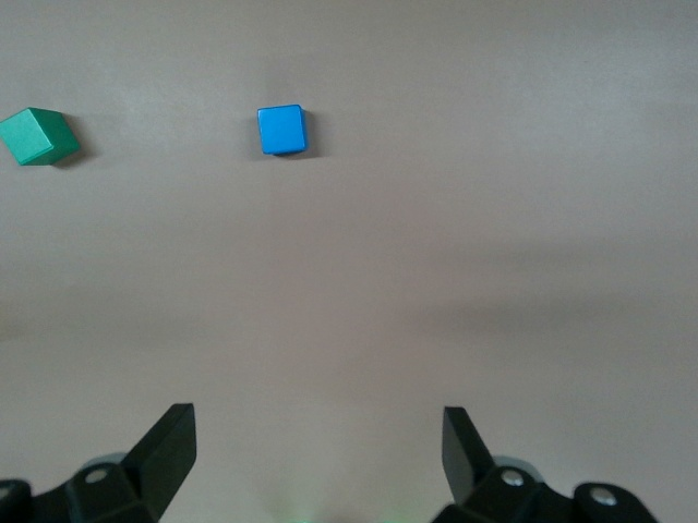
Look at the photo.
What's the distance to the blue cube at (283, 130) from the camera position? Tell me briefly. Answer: From the viewpoint of this photo, the blue cube at (283, 130) is 47.2 cm away.
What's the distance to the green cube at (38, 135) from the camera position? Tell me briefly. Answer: From the viewpoint of this photo, the green cube at (38, 135) is 46.9 cm away.
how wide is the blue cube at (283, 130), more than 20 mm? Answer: yes
